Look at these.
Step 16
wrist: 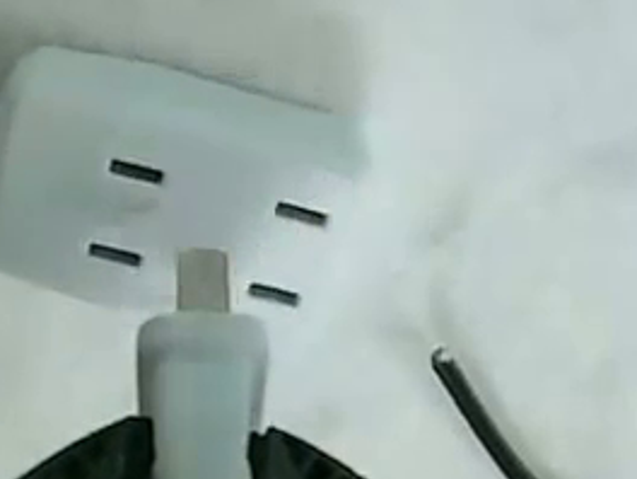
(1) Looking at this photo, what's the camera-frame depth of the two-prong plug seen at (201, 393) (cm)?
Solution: 13.0 centimeters.
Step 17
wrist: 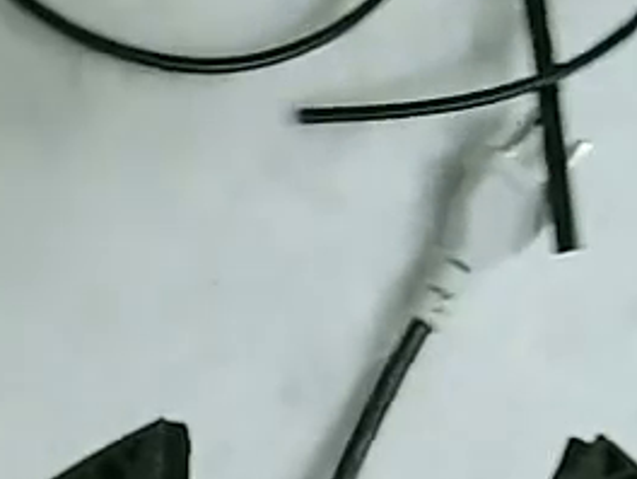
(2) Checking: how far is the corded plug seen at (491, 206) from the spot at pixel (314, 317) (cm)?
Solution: 4.5 centimeters.
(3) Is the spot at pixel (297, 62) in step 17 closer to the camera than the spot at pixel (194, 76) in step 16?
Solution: No.
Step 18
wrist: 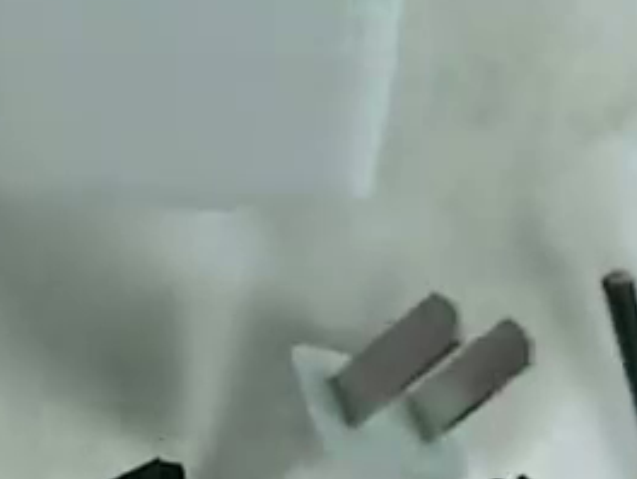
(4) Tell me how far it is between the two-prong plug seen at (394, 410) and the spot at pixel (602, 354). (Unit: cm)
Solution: 3.4 centimeters.
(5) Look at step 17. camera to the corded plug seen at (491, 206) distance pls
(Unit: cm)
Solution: 24.0 centimeters.
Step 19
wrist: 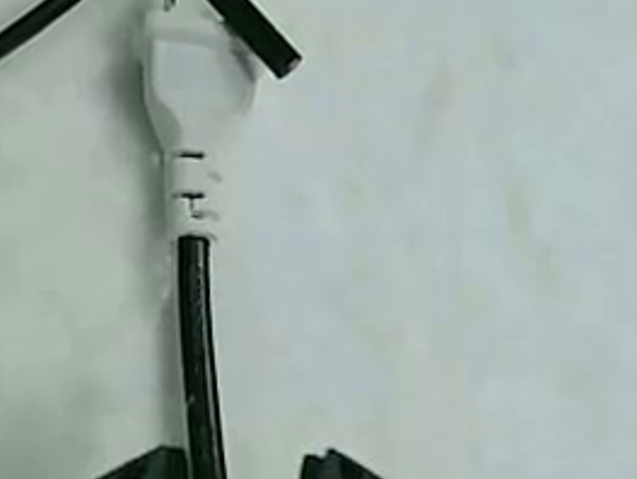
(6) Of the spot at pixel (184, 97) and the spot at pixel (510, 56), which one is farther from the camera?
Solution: The spot at pixel (510, 56).
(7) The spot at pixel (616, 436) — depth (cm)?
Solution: 19.6 centimeters.
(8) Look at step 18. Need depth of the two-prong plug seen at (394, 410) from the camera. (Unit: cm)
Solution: 12.1 centimeters.
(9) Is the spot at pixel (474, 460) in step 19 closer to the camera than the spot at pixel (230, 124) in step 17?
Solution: Yes.
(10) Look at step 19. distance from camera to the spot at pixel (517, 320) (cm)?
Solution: 19.8 centimeters.
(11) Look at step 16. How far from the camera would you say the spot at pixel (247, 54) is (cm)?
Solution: 16.4 centimeters.
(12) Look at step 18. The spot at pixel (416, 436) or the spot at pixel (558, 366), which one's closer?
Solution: The spot at pixel (416, 436).
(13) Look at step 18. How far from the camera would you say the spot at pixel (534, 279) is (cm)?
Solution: 13.8 centimeters.
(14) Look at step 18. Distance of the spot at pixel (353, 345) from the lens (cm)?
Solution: 13.7 centimeters.
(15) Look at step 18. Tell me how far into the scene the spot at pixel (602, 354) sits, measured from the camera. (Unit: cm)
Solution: 14.1 centimeters.
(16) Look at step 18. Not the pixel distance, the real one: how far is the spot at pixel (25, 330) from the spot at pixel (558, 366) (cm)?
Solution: 6.7 centimeters.
